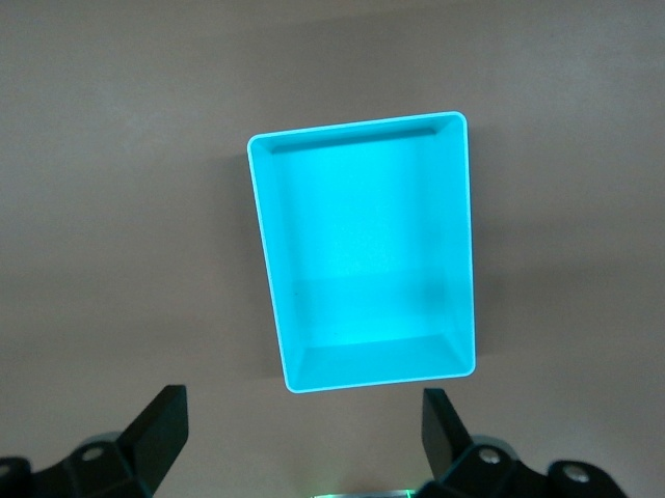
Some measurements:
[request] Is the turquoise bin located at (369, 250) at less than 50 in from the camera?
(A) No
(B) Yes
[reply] B
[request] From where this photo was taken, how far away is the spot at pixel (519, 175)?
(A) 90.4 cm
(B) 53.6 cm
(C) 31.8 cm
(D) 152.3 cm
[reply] B
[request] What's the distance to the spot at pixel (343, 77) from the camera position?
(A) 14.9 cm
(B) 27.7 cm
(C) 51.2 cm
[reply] C
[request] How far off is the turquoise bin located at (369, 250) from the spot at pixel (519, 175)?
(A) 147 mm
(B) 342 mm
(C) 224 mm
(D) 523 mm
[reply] C
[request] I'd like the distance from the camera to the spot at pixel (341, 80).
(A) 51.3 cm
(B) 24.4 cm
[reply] A
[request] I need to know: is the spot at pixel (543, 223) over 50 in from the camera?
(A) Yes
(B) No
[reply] B
